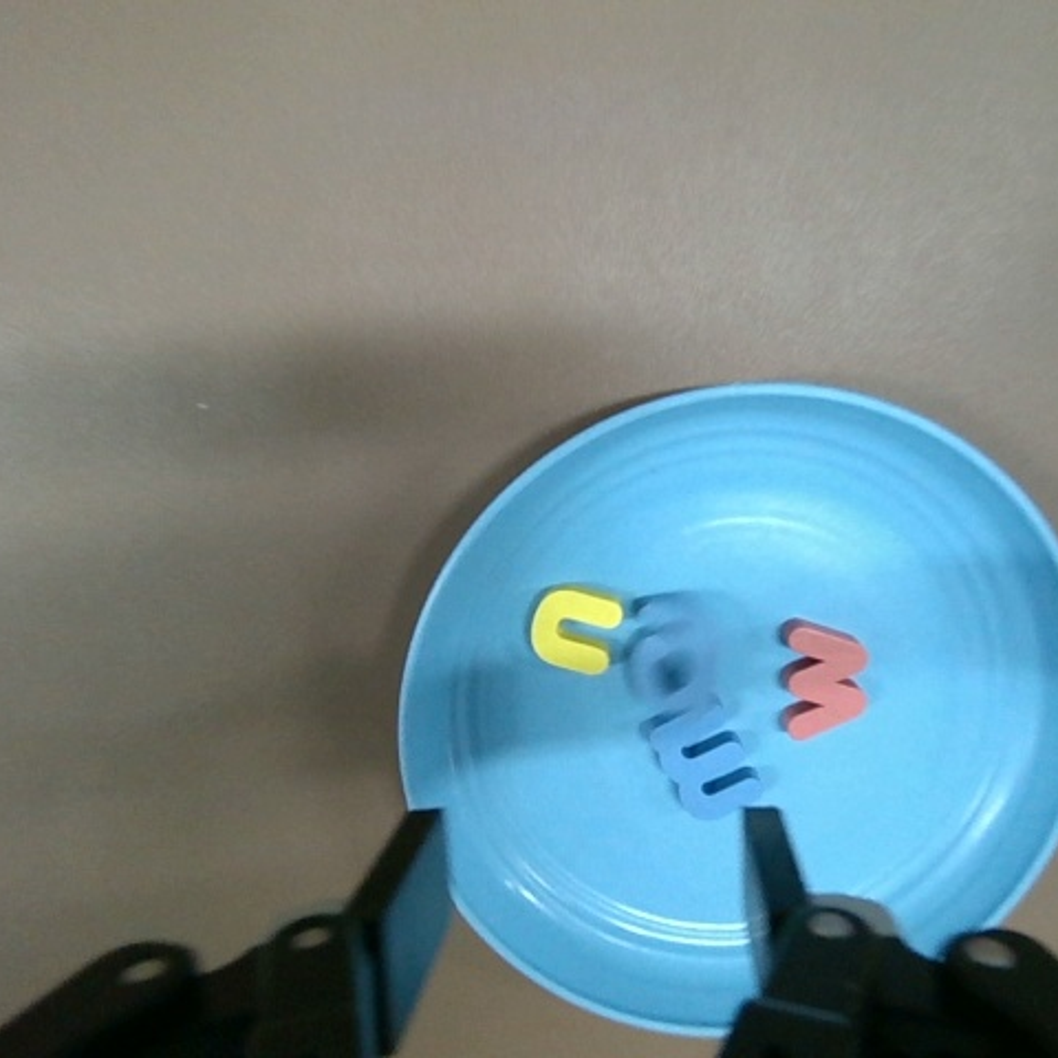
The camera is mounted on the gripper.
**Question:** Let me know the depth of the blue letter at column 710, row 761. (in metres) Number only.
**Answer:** 0.256

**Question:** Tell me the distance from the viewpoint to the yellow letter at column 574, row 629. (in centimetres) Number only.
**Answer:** 24.8

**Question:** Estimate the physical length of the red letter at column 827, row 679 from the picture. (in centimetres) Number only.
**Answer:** 3.2

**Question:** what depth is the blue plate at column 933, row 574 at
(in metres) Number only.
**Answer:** 0.251

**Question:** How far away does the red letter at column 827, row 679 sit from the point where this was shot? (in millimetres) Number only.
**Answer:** 253

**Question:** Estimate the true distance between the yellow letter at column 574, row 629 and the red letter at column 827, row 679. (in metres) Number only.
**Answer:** 0.076

